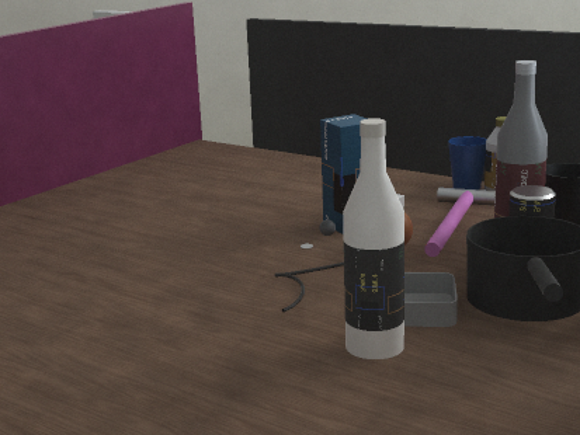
Say which is nearer to the lens: point 371,345 or the tray at pixel 430,292. Answer in JSON. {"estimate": "point 371,345"}
which of the pot at pixel 511,275 and point 400,157 does the camera see from farther away
Answer in JSON. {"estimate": "point 400,157"}
Between the cup at pixel 466,162 and the tray at pixel 430,292, what's the distance in meters? Answer in JSON. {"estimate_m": 0.51}
Quick one: depth of the cup at pixel 466,162 in meters? Answer in JSON. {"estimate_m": 1.85}
Hey, which is nearer the camera, point 94,58 or the hammer at pixel 455,215? Answer in JSON. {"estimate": "hammer at pixel 455,215"}
Work out whether point 372,96 or point 568,293 is the more distant one. Answer in JSON. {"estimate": "point 372,96"}
